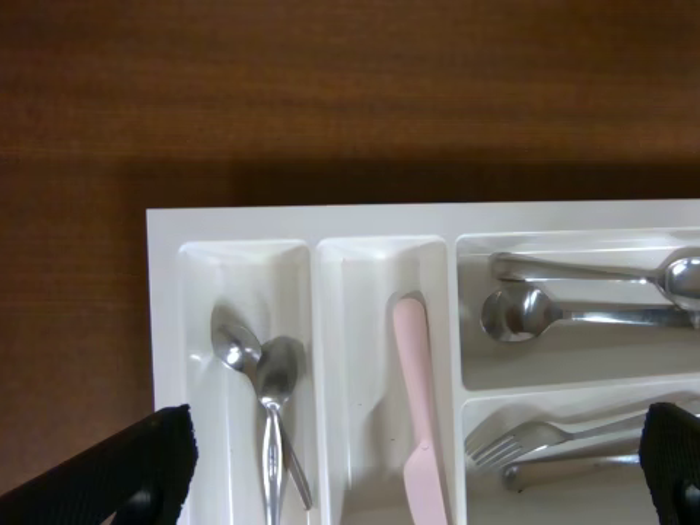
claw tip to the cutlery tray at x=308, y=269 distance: 20.9 centimeters
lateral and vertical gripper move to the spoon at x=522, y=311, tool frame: 7.0 centimeters right, 10.2 centimeters down
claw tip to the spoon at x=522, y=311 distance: 24.3 centimeters
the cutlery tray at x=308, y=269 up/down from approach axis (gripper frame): 5.9 centimeters down
